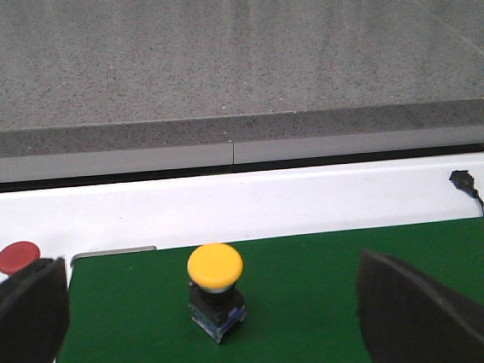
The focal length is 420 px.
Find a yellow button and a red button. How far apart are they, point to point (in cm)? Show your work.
Yellow button: at (215, 264), depth ≈ 28.0 cm
Red button: at (18, 255), depth ≈ 38.9 cm
Offset across the image ≈ 18.1 cm
Depth offset = 38.9 − 28.0 = 10.9 cm
Straight-line distance = √(offset across the image² + depth offset²) = √(18.1² + 10.9²) = 21.1 cm
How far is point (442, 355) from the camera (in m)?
0.073
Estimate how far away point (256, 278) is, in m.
0.369
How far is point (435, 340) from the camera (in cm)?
7.5
